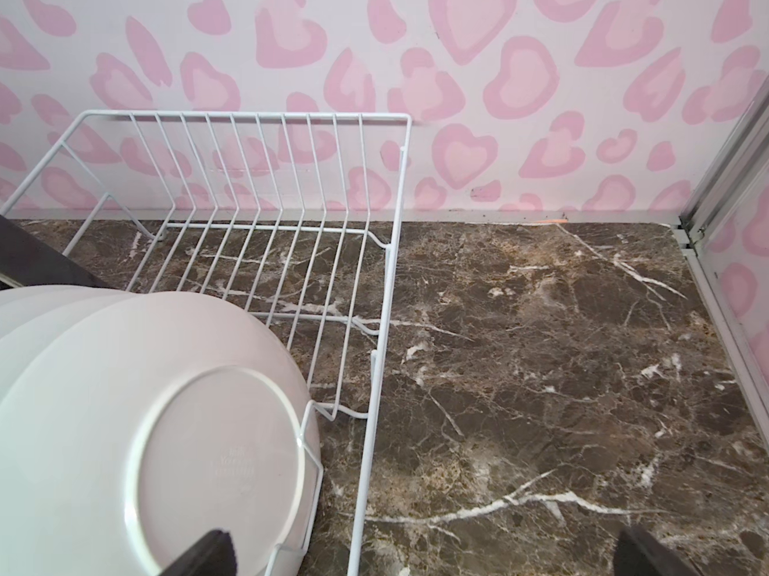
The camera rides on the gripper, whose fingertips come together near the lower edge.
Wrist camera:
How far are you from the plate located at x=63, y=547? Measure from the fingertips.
The separation between the fingertips and the plate located at x=63, y=547 measures 153 millimetres.
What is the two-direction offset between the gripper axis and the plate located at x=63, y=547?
In the gripper's frame, pointing the fingers straight at the plate located at x=63, y=547 calls for a shift of 140 millimetres left and 50 millimetres down.
